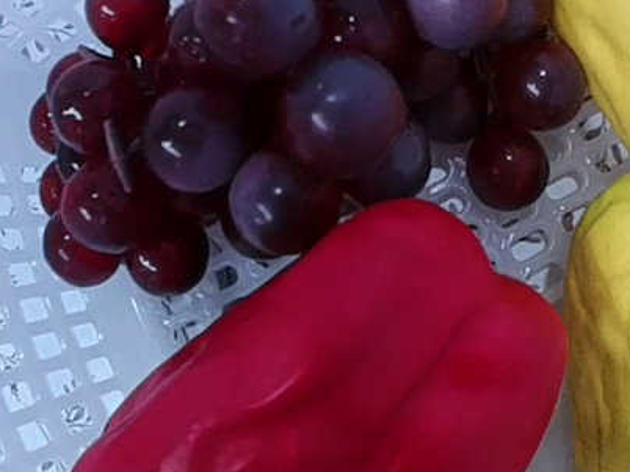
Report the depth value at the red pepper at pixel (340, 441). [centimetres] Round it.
6 centimetres.
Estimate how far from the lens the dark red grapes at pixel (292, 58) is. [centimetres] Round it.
8 centimetres.
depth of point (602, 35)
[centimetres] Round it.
9 centimetres.
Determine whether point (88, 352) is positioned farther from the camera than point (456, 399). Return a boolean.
True
